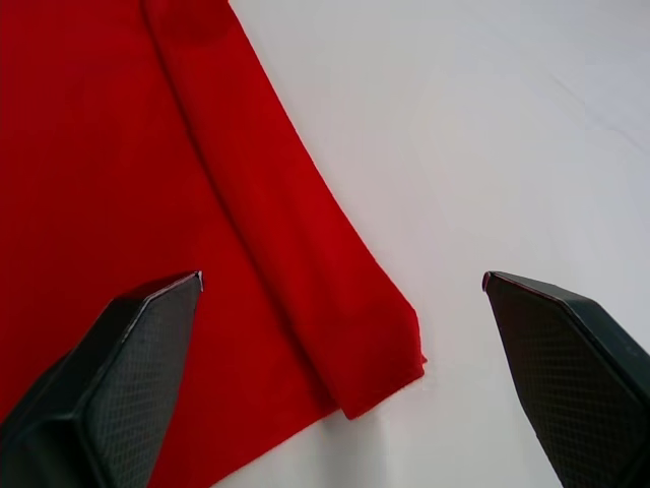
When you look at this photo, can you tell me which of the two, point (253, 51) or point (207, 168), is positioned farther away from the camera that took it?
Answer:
Point (253, 51).
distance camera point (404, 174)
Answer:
About 19.6 cm.
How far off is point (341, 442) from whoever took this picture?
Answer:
About 12.5 cm.
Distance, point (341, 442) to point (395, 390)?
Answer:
About 2.5 cm.
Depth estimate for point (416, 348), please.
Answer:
About 14.2 cm.
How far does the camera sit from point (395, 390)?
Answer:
About 13.5 cm.
